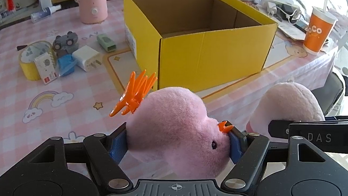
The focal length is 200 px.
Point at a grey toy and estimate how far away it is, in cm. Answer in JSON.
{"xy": [65, 45], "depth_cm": 36.6}
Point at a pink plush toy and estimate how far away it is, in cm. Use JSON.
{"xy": [174, 123], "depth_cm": 11.0}
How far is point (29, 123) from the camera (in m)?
0.254
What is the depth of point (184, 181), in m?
0.062
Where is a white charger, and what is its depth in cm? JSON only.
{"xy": [86, 58], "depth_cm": 35.3}
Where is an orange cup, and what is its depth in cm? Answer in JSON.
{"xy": [319, 32], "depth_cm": 46.2}
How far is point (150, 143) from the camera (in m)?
0.112
